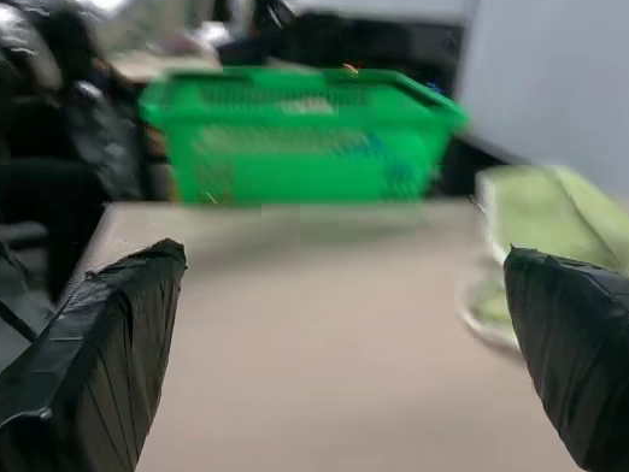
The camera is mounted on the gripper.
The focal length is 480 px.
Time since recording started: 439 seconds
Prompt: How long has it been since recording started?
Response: 439 seconds

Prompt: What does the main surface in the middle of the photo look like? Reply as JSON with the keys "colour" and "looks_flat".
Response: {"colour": "beige", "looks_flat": true}

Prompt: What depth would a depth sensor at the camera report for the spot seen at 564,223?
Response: 15.9 in.

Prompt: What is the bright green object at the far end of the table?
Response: It is a plastic basket.

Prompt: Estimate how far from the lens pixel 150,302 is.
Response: 3.1 in.

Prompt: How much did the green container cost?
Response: Can't tell from the photo.

